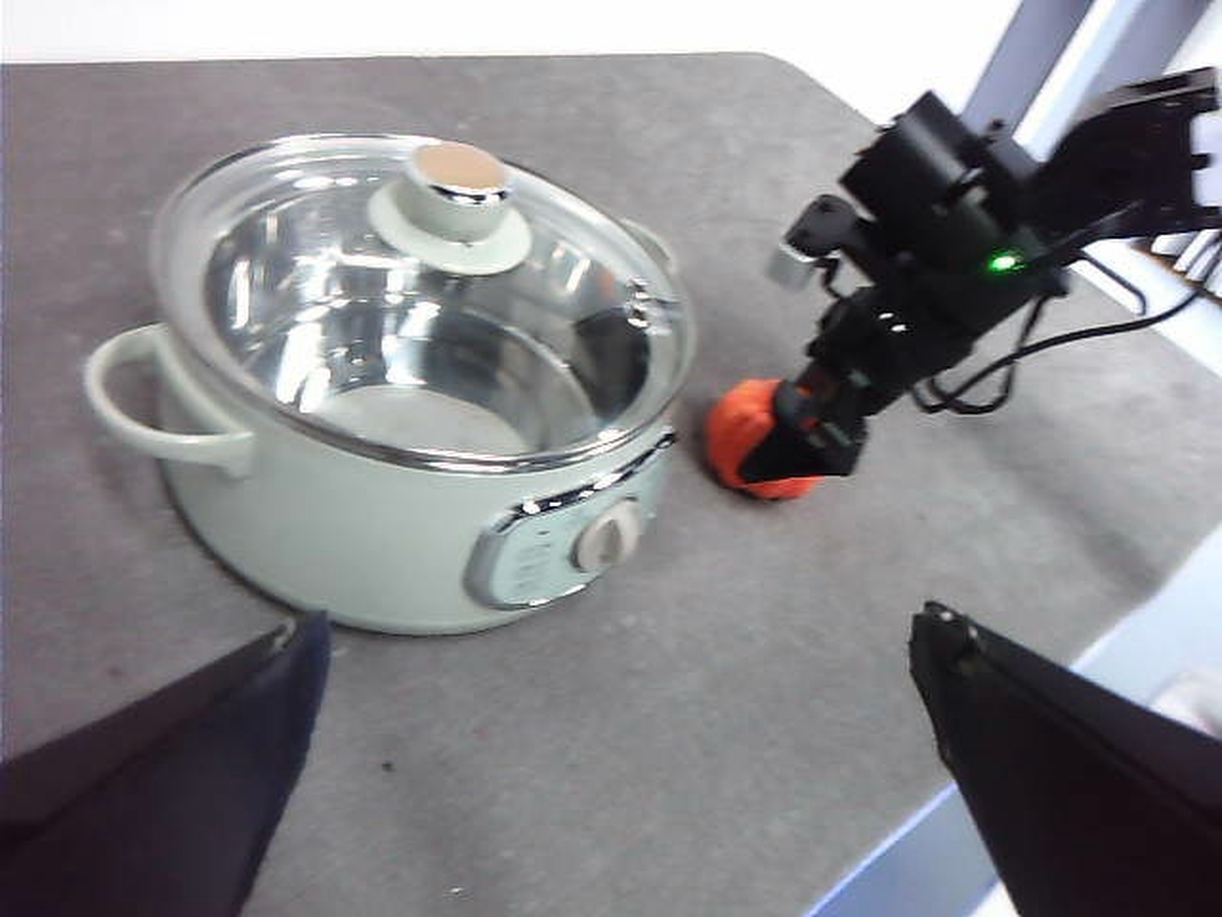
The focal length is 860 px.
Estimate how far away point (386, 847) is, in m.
0.368
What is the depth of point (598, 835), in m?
0.395
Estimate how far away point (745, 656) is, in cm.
48.4
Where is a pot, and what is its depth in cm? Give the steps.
Pixel: (346, 537)
Opposite edges: (148, 264), (656, 505)
Span in pixels = √((656 − 148)² + (505 − 264)²) = 562 px
Real span ≈ 24.4 cm
Depth = focal length × real span / span in pixels = 860 × 24.4 / 562 = 37.3 cm
